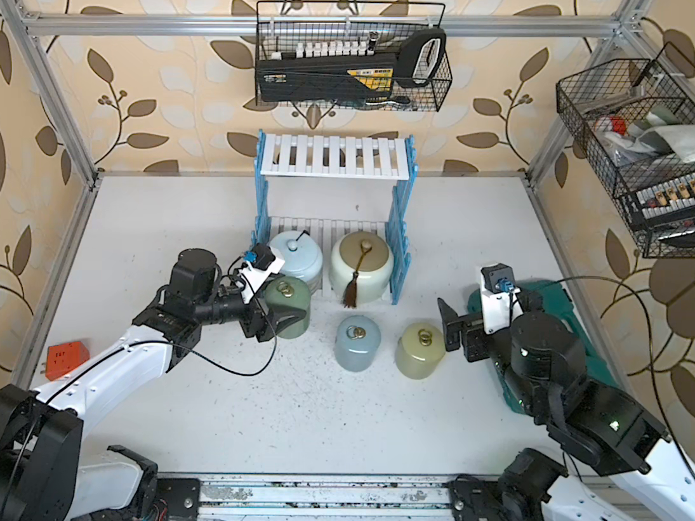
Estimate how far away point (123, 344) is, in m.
0.57
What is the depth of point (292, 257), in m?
0.91
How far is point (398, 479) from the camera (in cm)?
77.8
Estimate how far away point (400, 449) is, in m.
0.81
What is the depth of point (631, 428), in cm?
48.4
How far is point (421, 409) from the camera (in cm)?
86.1
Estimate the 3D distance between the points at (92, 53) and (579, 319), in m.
1.16
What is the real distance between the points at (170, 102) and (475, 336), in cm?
82.3
